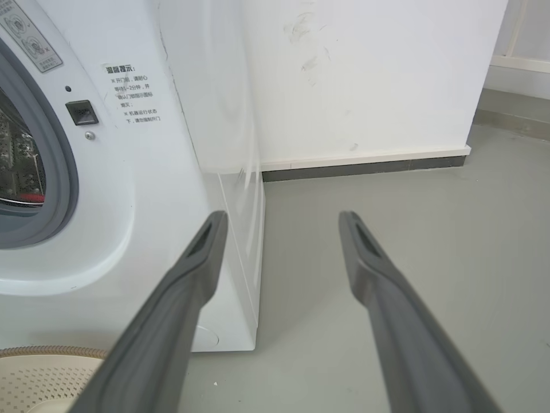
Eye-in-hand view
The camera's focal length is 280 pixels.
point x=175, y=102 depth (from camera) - 23.9 centimeters
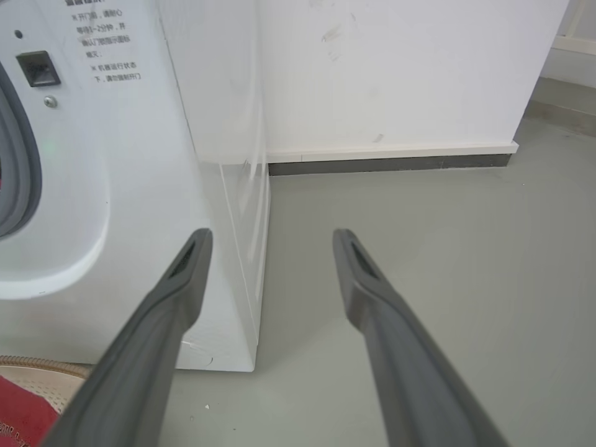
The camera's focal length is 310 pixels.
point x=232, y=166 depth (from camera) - 35.3 centimeters
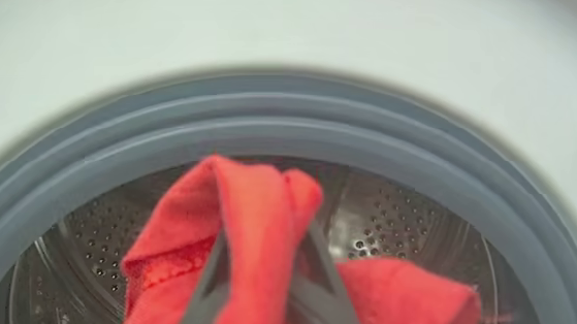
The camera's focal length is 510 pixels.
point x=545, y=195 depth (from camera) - 22.0 centimeters
